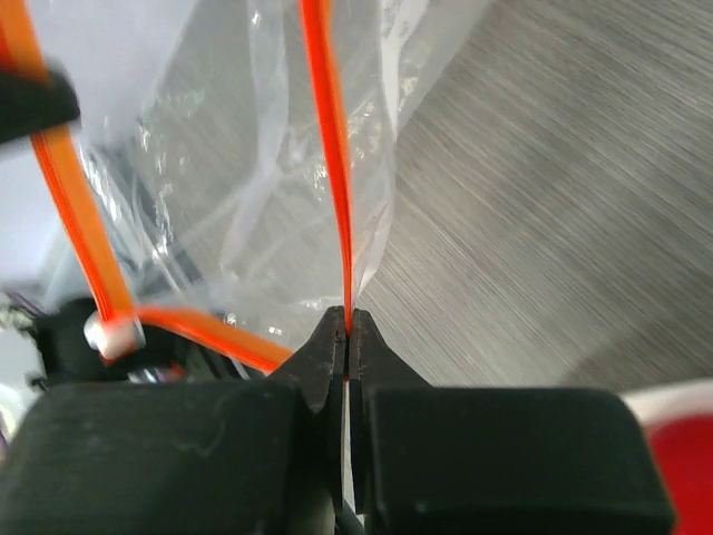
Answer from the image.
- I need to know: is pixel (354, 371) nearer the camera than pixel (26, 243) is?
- Yes
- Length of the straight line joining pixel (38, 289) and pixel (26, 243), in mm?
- Just about 95 millimetres.
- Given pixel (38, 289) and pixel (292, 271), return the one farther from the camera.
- It's pixel (38, 289).
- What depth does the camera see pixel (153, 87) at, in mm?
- Looks like 522 millimetres.
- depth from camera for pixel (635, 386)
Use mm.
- Looks like 253 millimetres.
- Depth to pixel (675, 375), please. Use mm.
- It's about 242 millimetres away.
